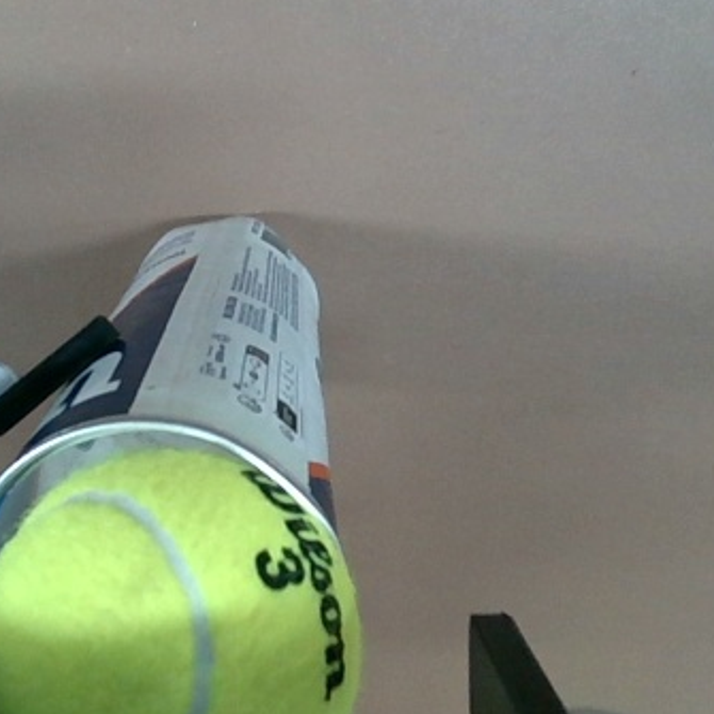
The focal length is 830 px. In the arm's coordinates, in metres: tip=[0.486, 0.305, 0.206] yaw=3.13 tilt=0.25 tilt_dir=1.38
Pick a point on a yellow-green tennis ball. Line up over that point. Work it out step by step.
Yellow-green tennis ball: pixel (171, 634)
Spot straight below the gripper: (228, 629)
Error right in the picture: about -0.005 m
Error up in the picture: about 0.024 m
Picture right, in the arm's axes = (cos(yaw), sin(yaw)) = (cos(3.13), sin(3.13)) = (-1.000, 0.012)
Picture up, in the arm's axes = (-sin(yaw), cos(yaw)) = (-0.012, -1.000)
Move = error right * picture right + error up * picture up = -0.005 * (-1.000, 0.012) + 0.024 * (-0.012, -1.000) = (0.005, -0.024) m
New position = tip + move = (0.486, 0.305) + (0.005, -0.024) = (0.491, 0.281) m
Length of the move = sqrt(0.005^2 + (-0.024)^2) = 0.025 m
Lined up to begin with (within 0.02 m)? 0.025 >= 0.02, so no
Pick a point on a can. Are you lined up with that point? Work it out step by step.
Can: pixel (214, 363)
Spot straight below the gripper: (228, 629)
Error right in the picture: about -0.005 m
Error up in the picture: about 0.042 m
Picture right, in the arm's axes = (cos(yaw), sin(yaw)) = (cos(3.13), sin(3.13)) = (-1.000, 0.012)
Picture up, in the arm's axes = (-sin(yaw), cos(yaw)) = (-0.012, -1.000)
Move = error right * picture right + error up * picture up = -0.005 * (-1.000, 0.012) + 0.042 * (-0.012, -1.000) = (0.004, -0.042) m
New position = tip + move = (0.486, 0.305) + (0.004, -0.042) = (0.490, 0.263) m
Length of the move = sqrt(0.004^2 + (-0.042)^2) = 0.042 m
Lined up (within 0.02 m)? 0.042 >= 0.02, so no
